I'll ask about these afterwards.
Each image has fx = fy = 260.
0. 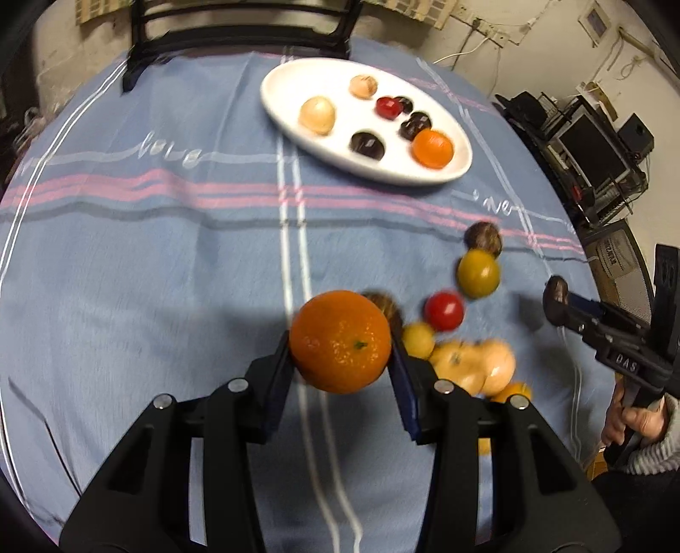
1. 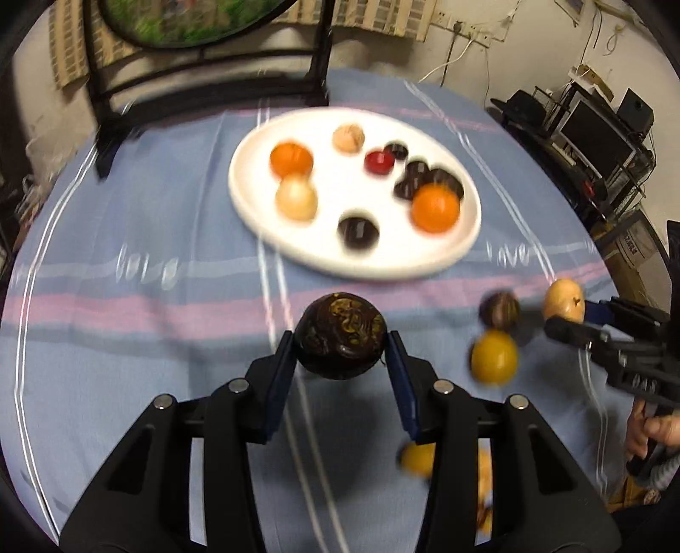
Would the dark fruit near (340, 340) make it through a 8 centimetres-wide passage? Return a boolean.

True

